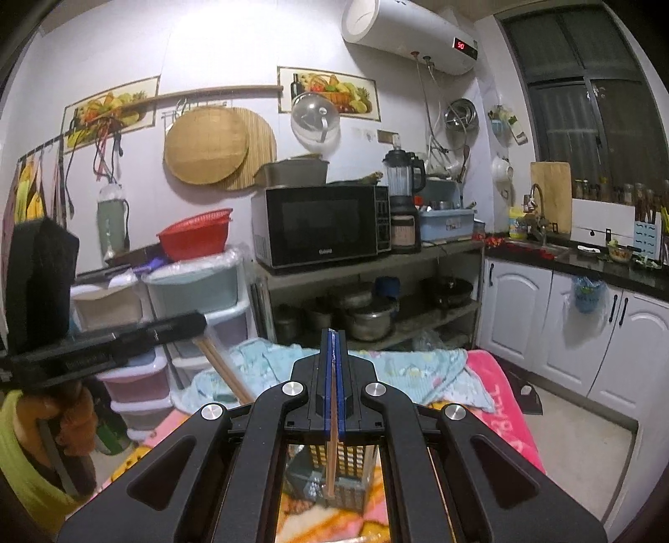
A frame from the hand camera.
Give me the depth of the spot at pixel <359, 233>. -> Depth: 90.0 cm.
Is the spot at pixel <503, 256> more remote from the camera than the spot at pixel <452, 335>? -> no
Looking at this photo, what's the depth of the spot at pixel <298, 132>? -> I'd say 109.2 cm.
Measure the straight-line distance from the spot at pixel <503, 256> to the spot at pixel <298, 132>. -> 122.3 cm
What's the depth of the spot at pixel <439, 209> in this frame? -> About 117.9 cm from the camera.
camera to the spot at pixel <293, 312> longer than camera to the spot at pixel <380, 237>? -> yes
